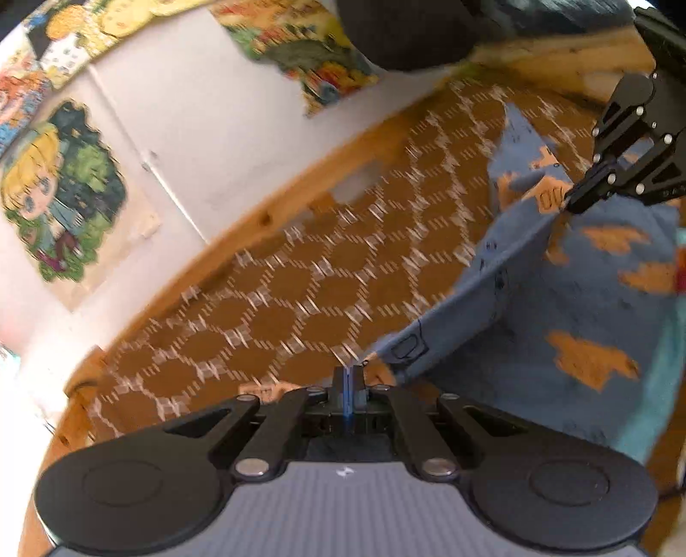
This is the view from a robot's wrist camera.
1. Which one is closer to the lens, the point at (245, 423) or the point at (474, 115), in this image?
point at (245, 423)
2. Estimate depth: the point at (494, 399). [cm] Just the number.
24.4
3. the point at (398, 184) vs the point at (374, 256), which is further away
point at (398, 184)
